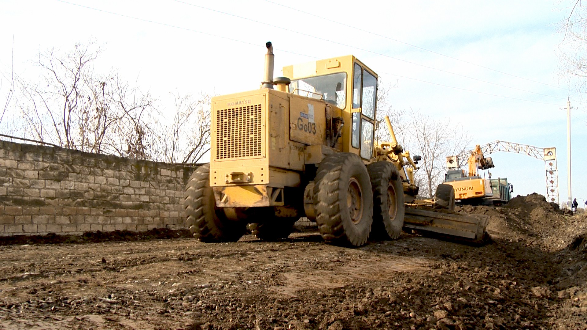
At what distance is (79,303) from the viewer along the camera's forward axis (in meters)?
3.49

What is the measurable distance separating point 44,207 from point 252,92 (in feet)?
16.2

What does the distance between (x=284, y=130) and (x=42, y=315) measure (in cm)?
464

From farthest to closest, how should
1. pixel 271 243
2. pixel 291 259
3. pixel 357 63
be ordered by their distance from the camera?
pixel 357 63, pixel 271 243, pixel 291 259

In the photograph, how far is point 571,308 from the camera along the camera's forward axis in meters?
5.34

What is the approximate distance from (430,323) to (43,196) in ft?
25.6

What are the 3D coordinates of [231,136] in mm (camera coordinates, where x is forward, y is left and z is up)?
(7281, 924, 424)

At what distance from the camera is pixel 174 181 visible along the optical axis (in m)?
12.5

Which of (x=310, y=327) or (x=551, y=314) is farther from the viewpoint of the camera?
(x=551, y=314)

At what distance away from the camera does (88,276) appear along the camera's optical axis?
446 centimetres

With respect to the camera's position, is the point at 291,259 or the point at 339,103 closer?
the point at 291,259

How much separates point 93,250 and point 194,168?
6.01 metres

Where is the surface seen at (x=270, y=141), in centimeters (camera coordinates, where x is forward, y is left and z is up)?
(700, 33, 34)

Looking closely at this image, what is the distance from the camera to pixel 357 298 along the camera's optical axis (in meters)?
4.36

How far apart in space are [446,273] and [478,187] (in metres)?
19.8

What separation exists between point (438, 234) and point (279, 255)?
188 inches

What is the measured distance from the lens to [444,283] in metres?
5.52

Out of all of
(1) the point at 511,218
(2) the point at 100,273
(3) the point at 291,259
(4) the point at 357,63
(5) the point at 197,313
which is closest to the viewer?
(5) the point at 197,313

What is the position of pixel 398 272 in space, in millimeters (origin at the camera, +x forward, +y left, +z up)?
(5820, -1256, -1289)

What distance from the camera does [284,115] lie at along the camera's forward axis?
736cm

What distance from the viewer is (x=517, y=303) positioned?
537 centimetres

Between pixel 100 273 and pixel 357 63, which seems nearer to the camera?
pixel 100 273

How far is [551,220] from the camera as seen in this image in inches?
797
